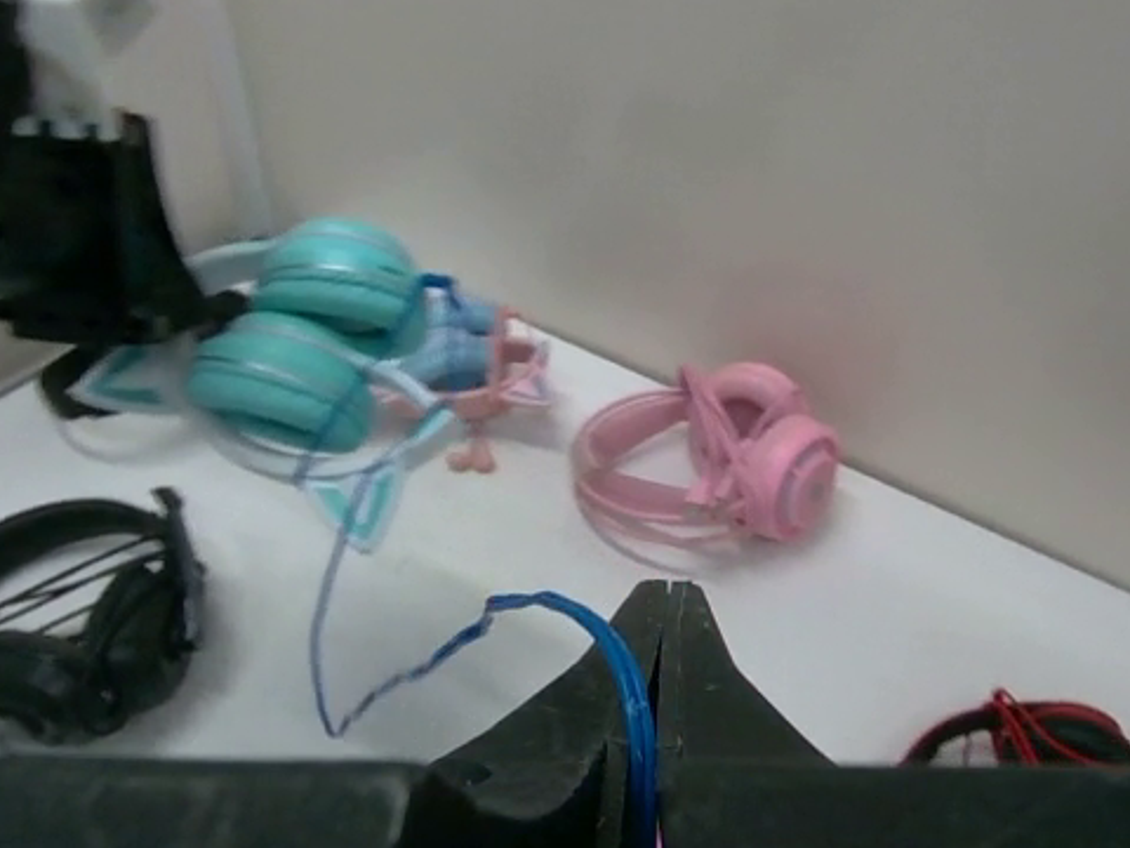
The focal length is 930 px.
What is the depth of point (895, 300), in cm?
73.8
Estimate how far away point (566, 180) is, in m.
0.806
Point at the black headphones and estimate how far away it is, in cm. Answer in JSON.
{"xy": [67, 689], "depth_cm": 51.7}
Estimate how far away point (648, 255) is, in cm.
81.8
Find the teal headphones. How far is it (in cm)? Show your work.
Pixel: (340, 295)
Opposite edges: (256, 438), (378, 228)
Size in pixels = √((378 − 256)² + (438 − 228)²) = 243 px
True size ≈ 12.0 cm
Depth = focal length × true size ÷ size in pixels = 930 × 12.0 ÷ 243 = 45.9 cm
